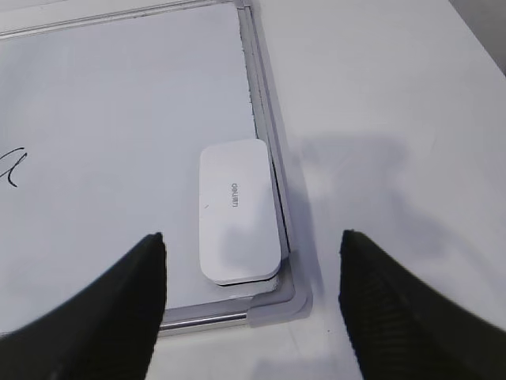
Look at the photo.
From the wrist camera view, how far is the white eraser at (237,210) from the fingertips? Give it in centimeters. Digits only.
17.2

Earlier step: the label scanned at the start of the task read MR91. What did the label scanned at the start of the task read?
The scanned label read MR91.

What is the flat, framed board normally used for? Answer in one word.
Writing

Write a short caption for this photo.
Gripper above a small whiteboard and eraser

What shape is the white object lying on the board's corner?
It is a rectangle with rounded corners.

